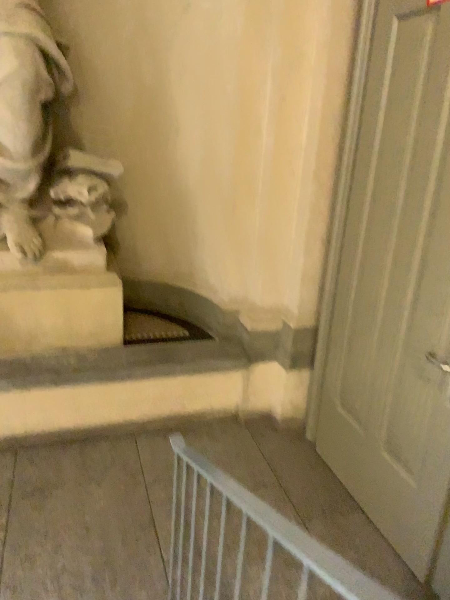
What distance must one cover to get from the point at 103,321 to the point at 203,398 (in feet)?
2.77

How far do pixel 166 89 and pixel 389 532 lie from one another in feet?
10.1

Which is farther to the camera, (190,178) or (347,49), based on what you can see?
(190,178)

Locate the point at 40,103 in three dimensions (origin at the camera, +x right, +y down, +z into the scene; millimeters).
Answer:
(-1020, -1069, 2740)

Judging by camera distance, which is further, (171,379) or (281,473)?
(171,379)

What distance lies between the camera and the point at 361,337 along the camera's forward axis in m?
2.63

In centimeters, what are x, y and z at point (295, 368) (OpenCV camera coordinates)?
(46, 46, 333)

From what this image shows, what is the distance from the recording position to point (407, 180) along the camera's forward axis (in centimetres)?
221

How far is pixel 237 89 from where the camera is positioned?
10.1 ft

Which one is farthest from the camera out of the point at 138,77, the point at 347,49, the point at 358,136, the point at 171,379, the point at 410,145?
the point at 138,77

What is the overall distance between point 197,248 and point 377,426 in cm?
182

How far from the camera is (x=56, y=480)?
109 inches

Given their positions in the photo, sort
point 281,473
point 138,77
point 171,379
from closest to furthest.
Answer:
point 281,473, point 171,379, point 138,77

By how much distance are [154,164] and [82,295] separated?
1.20 metres

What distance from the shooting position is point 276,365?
338cm

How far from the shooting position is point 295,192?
304 cm

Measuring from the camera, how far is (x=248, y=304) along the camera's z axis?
3408mm

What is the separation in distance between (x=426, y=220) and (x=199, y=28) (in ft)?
6.87

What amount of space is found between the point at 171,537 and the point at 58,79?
7.81 ft

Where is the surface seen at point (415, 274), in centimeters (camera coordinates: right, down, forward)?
(83, -11, 219)

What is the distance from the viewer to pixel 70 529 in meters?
2.44

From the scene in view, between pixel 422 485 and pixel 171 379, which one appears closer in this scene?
pixel 422 485

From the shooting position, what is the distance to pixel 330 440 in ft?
9.84
